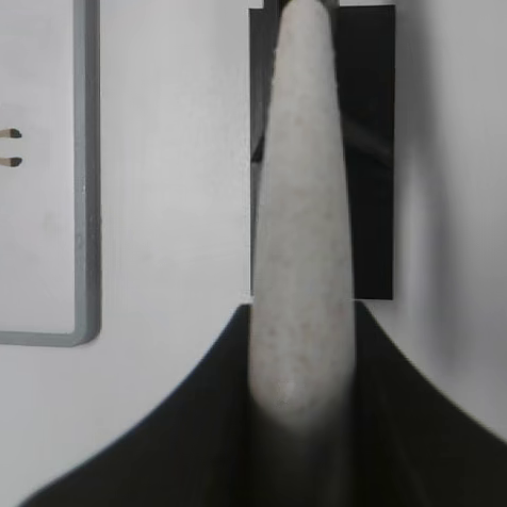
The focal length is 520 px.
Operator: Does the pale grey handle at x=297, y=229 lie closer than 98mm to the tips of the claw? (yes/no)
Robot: yes
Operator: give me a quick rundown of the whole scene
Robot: A long, pale grey, tapered object runs down the middle of the view, close to the camera and partly covering a black rectangle on a whitish surface. Dark, blurry shapes fill the bottom around its lower end. On the left is part of a white panel with a grey rounded border, with two small dark-tipped tan marks at the photo's edge.
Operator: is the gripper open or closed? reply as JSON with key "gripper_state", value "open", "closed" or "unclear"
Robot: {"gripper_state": "unclear"}
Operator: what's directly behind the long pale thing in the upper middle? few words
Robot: a black rectangle
